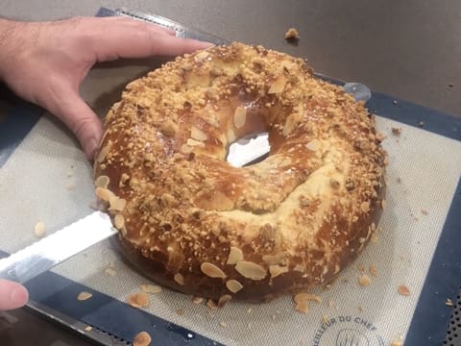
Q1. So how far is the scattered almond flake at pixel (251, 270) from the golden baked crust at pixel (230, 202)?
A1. 53 millimetres

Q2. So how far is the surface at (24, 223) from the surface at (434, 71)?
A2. 420 millimetres

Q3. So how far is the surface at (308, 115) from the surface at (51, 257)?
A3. 230 millimetres

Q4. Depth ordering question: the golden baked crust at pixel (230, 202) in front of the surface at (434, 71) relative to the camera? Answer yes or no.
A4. yes

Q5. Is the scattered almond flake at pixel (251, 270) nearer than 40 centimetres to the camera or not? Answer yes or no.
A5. no

